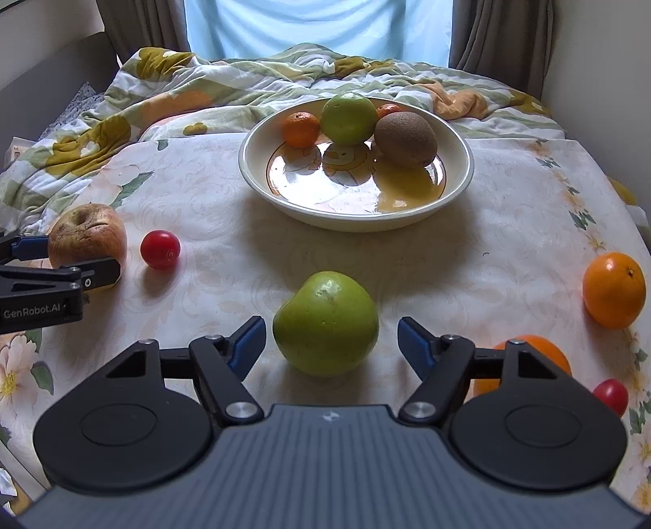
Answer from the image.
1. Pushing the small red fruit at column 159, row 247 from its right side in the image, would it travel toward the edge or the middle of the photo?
the edge
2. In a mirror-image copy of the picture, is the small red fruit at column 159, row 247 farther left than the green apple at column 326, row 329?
no
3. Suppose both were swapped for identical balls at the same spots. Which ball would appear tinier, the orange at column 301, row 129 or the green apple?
the orange
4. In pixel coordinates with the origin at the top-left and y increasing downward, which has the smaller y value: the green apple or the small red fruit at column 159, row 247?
the small red fruit
